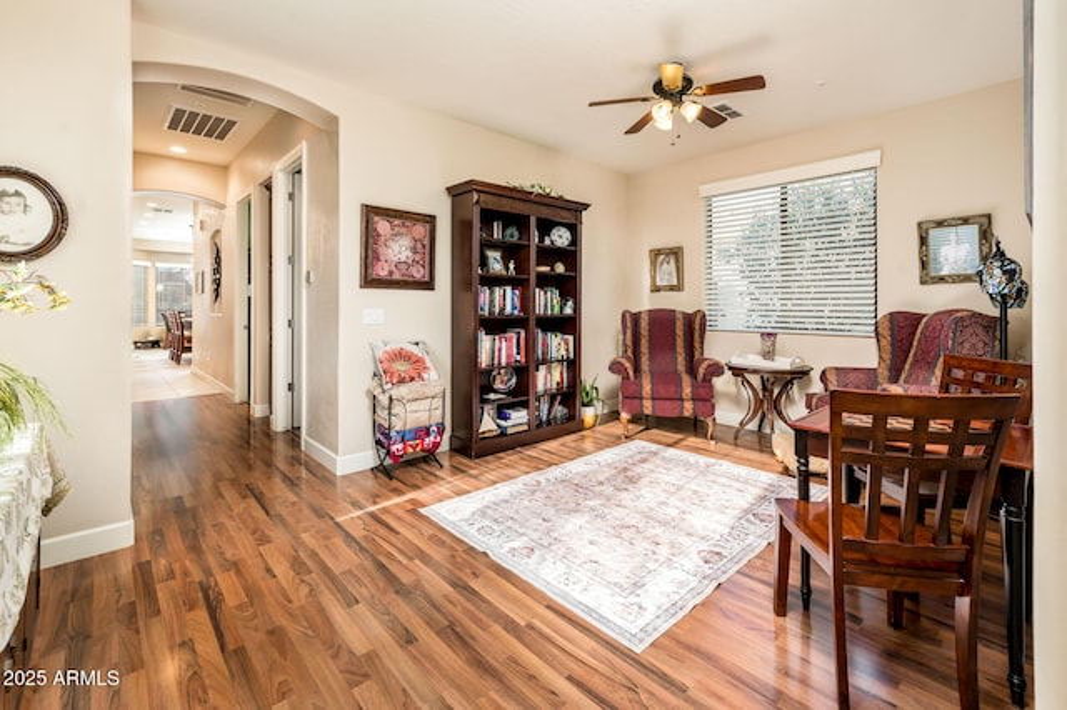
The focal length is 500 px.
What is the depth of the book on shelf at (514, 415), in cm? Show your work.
Edges: (497, 418), (528, 414)
Physical size ≈ 26.1 cm
Size in the image = √((528 - 497)² + (418 - 414)²) = 31 px
Distance from the camera = focal length · physical size / size in the image = 500 · 26.1 / 31 = 421.0 cm
